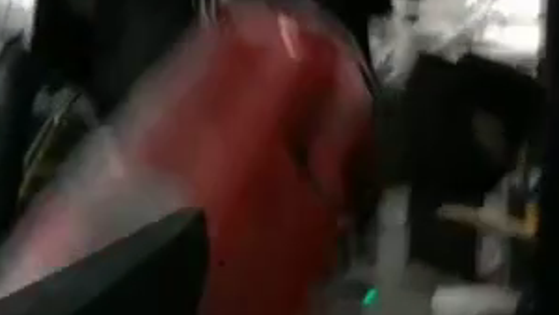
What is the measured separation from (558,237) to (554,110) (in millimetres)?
129

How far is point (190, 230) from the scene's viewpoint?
101mm

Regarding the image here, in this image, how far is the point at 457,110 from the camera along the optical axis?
0.20 meters

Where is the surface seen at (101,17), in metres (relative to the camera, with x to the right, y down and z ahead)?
(-0.059, -0.047, 0.211)

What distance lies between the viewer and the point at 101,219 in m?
0.13

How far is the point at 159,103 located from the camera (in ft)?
0.47

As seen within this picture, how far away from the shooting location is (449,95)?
7.97 inches

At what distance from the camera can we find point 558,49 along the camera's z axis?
1.911ft

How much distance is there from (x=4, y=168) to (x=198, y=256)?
1.06 meters

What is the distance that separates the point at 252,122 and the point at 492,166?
113mm

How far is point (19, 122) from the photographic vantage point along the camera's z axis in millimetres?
1077

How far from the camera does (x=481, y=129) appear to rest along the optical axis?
20.8 cm

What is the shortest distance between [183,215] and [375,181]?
7.9cm

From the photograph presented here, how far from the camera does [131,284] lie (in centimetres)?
8.3

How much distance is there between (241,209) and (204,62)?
0.124ft

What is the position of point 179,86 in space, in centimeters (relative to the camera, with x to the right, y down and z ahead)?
(-2.2, -1.6, 14.4)

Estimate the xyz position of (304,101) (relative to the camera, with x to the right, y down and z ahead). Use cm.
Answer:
(0.6, -1.3, 14.4)
